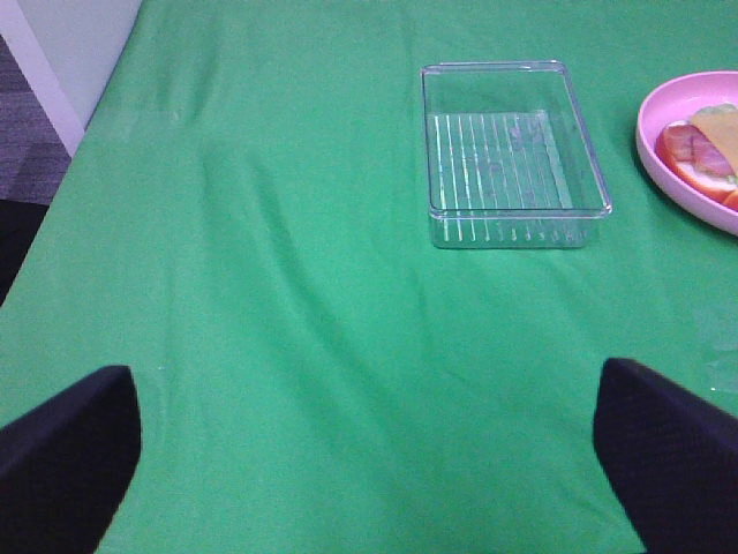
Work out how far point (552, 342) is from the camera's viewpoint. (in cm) Roughly 40.3 centimetres.
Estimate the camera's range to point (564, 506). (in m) Close to 0.335 metres.
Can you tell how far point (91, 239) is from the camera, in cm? Approximately 47.1 centimetres.
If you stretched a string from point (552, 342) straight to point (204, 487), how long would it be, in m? 0.248 metres
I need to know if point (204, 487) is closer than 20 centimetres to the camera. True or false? false
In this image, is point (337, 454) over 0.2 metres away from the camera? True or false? true
